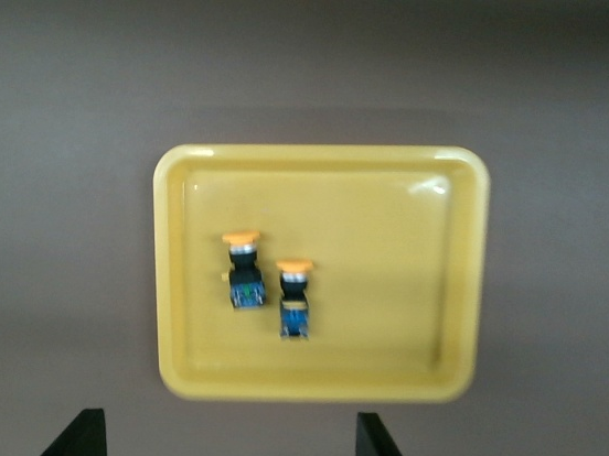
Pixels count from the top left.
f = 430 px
Query: What lateral offset do the fingertips have to make up to be aligned with the yellow tray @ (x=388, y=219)? [cm] Format: JSON Positive means right.
Result: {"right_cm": 14.7}
Query: In the wrist camera's image, what's the vertical gap between the yellow tray and the gripper's pointing direction? [cm] Format: JSON Positive means up.
Result: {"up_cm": 7.5}
Query: remaining end effector advance to the yellow tray? [cm] Format: JSON
Result: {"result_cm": 29.9}
